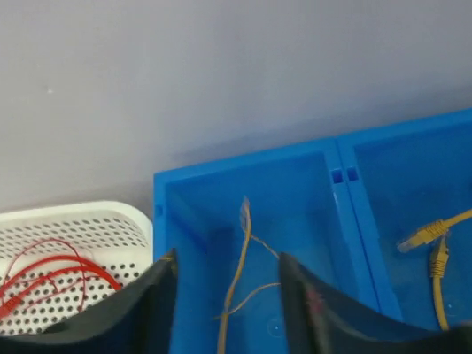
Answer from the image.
Input: To approach the yellow plug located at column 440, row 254 from its side facing away from the gripper, should you come in from the left or right, in the camera's view? Return JSON.
Output: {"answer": "right"}
Input: Would a small move of the gripper to the camera's left take it farther from the yellow plug? Return JSON.
Output: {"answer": "yes"}
